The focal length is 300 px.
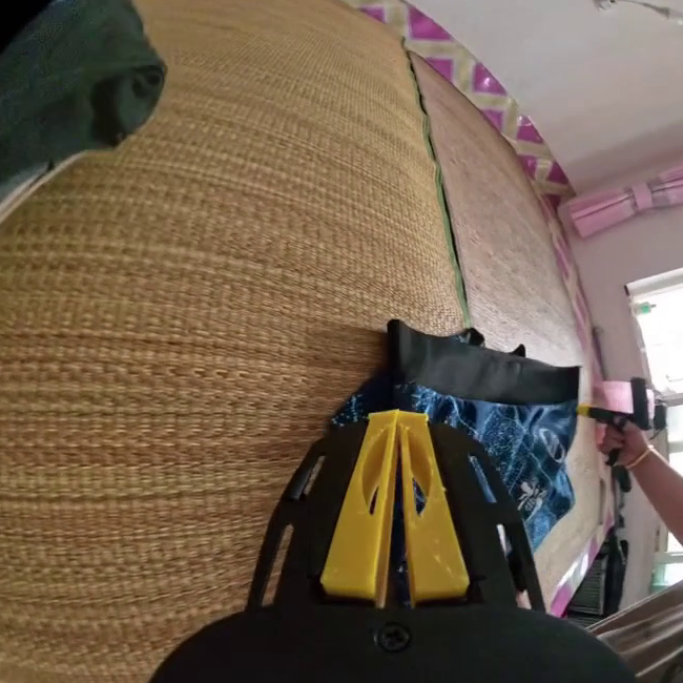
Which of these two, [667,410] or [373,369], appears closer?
[373,369]

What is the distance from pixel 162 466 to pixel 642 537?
2349 mm

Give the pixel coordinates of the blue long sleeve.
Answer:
(515, 428)

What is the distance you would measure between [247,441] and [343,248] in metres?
0.225

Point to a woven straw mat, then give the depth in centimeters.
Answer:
[168, 317], 21.2 centimeters

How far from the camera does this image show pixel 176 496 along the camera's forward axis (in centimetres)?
17.4

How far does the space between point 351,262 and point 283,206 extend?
0.096 meters

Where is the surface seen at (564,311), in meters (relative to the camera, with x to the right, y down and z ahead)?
(0.900, -0.171, 1.011)

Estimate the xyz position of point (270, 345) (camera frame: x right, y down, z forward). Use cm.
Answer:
(-6.0, 0.2, 25.1)

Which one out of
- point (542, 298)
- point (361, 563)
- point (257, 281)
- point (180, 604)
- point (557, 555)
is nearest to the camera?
point (361, 563)

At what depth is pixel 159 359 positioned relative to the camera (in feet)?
0.653

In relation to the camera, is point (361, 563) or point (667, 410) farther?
point (667, 410)

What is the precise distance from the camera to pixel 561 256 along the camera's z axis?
4.426 feet

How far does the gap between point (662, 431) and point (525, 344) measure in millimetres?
1660

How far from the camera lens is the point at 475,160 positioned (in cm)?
86.0

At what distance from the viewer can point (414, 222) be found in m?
0.446

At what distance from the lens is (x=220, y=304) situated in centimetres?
23.9

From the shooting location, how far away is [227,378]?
0.222m

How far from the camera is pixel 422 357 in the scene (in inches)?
12.30
